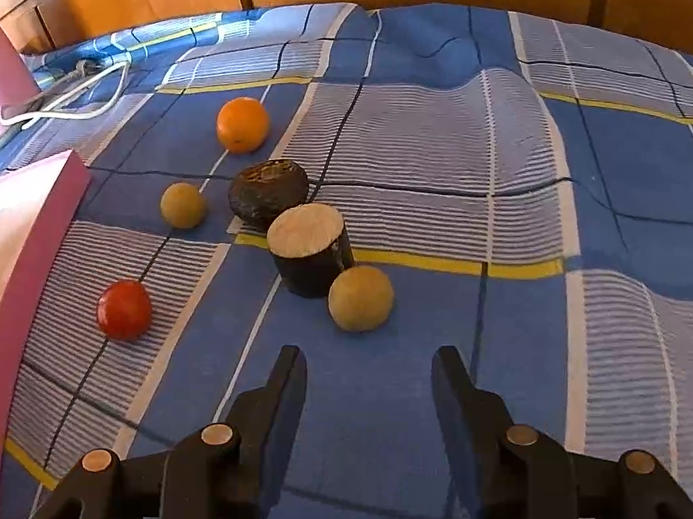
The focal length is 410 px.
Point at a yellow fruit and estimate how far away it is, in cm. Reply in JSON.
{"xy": [182, 201], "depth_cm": 21.3}
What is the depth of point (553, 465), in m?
0.065
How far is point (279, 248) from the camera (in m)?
0.171
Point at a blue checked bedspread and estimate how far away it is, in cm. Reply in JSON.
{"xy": [649, 249], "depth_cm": 17.4}
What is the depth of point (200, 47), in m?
0.385
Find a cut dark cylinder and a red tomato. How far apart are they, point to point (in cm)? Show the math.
Cut dark cylinder: pixel (308, 240), depth ≈ 17.1 cm
Red tomato: pixel (123, 312), depth ≈ 16.6 cm
Offset in the image plane ≈ 9.5 cm
Depth offset = 17.1 − 16.6 = 0.5 cm
Distance = √(offset in the image plane² + depth offset²) = √(9.5² + 0.5²) = 9.5 cm
